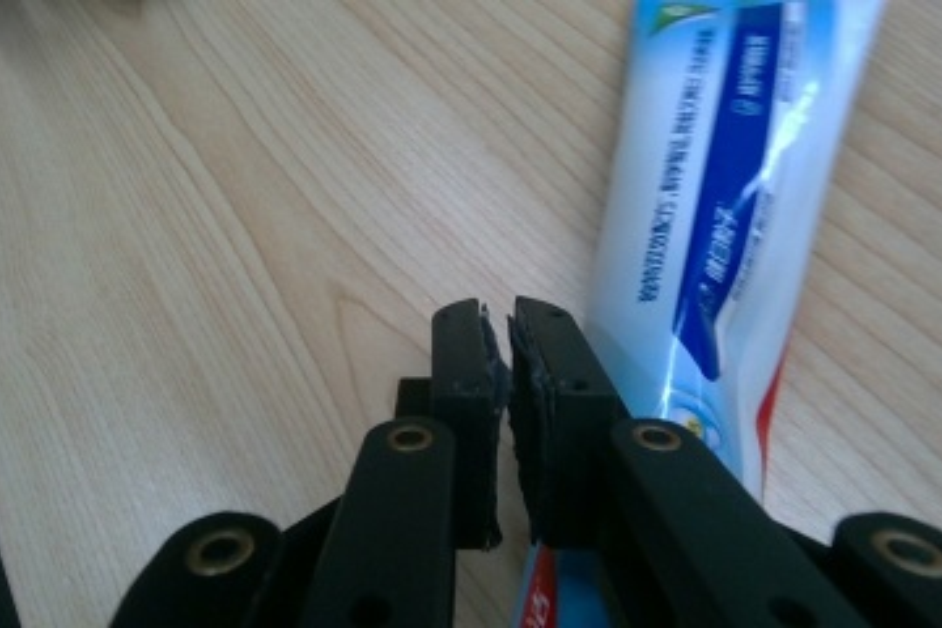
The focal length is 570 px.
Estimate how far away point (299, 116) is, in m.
0.172
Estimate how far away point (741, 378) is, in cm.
11.1
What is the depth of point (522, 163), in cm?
15.3
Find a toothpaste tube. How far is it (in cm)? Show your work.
Position in the image: (744, 69)
Opposite edges: (609, 196), (810, 246)
Size in pixels = sqrt((810 - 609)^2 + (246 - 196)^2) = 207 px
Actual size ≈ 4.2 cm
Depth = focal length * actual size / size in pixels = 570 * 4.2 / 207 = 11.6 cm
